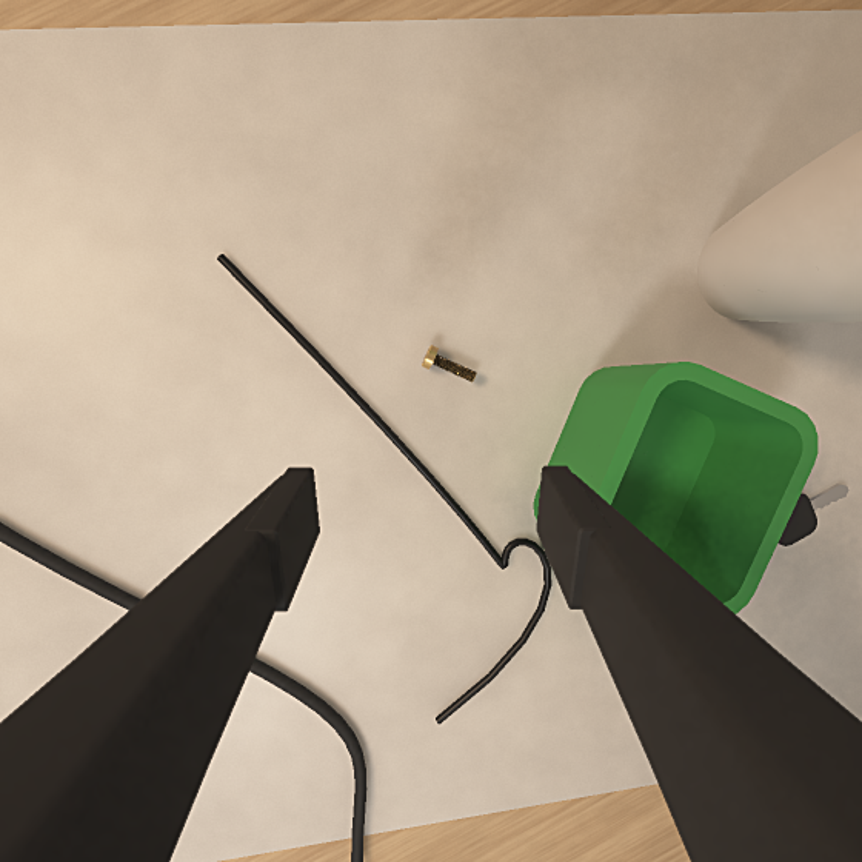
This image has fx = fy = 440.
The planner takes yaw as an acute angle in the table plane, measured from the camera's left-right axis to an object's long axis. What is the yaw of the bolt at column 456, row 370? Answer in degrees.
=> roughly 24 deg
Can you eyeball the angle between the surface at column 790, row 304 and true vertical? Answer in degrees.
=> roughly 7 deg
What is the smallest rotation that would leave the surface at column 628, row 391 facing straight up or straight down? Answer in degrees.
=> roughly 90 deg
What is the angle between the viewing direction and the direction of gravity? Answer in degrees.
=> roughly 8 deg
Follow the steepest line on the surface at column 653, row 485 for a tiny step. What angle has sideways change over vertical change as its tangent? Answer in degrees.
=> roughly 90 deg
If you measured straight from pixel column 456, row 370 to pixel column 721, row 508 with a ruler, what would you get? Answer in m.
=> roughly 0.142 metres
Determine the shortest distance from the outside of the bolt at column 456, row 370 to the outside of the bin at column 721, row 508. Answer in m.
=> roughly 0.054 metres
